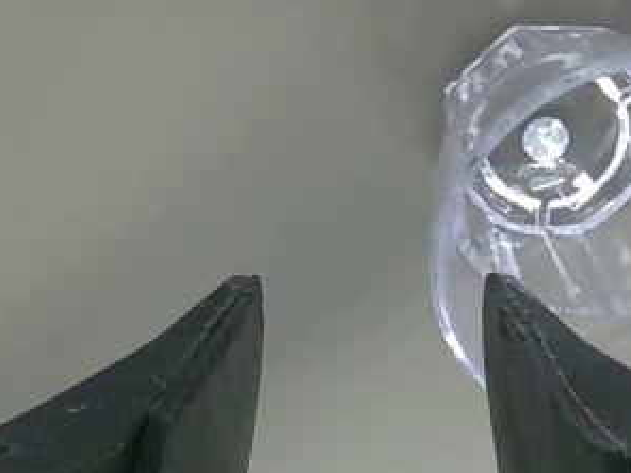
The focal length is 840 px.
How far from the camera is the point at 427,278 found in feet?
0.862

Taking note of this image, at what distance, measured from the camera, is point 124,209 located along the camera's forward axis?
0.853 feet

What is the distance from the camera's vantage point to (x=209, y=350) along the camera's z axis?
10.9cm

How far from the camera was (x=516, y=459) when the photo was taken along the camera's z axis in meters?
0.114

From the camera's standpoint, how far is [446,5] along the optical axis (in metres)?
0.229

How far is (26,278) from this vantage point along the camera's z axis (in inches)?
10.68

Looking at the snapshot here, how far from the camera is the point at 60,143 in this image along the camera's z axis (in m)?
0.253

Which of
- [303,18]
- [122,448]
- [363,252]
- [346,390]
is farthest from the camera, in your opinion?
[346,390]

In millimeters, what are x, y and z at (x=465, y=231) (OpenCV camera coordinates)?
(46, -2, 254)

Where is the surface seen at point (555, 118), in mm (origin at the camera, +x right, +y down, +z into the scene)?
(71, -35, 240)

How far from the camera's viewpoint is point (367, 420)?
28.6 centimetres

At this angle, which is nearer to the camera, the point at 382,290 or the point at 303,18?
the point at 303,18

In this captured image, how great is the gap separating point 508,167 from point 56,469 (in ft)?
0.650

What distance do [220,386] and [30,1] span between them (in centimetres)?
16.4

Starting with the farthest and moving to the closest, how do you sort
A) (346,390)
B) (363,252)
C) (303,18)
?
(346,390) > (363,252) > (303,18)

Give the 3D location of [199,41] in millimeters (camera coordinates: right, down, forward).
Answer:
(-33, -56, 238)

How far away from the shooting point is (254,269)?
10.46 inches

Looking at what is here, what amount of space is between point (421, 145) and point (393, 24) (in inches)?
1.45

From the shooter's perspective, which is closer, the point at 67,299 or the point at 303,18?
the point at 303,18

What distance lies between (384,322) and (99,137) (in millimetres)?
106

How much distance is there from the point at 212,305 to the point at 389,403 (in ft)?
0.540

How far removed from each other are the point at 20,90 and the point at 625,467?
0.723 feet
